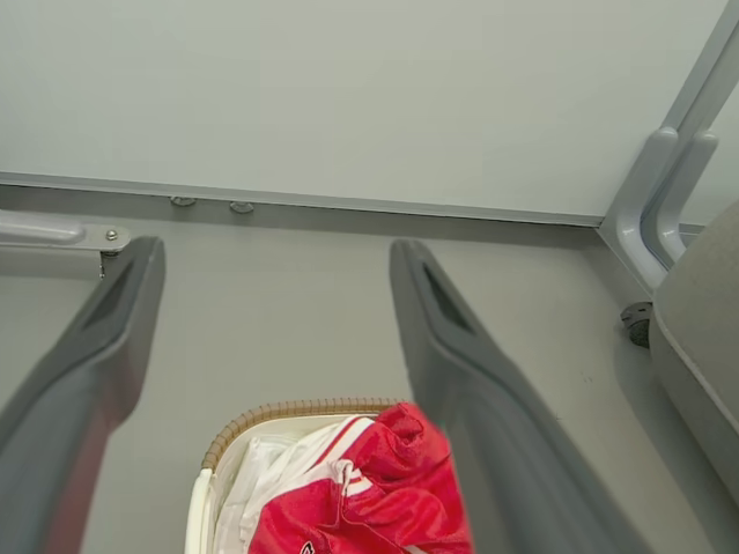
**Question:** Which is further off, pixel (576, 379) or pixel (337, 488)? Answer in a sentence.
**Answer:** Pixel (576, 379) is the more distant one.

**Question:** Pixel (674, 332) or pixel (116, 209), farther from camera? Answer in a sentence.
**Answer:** That would be pixel (116, 209).

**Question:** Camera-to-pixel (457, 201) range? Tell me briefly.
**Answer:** About 87 centimetres.

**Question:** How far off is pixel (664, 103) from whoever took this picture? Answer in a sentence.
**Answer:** I'd say 82 centimetres.

